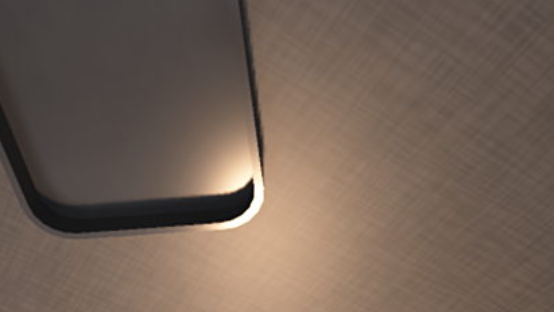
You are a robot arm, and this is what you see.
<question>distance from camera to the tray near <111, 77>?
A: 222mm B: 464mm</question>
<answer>A</answer>
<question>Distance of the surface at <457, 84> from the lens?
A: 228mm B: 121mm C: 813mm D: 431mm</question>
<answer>A</answer>
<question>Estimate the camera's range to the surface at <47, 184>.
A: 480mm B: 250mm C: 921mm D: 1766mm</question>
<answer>B</answer>
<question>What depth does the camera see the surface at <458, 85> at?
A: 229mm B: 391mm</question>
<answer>A</answer>
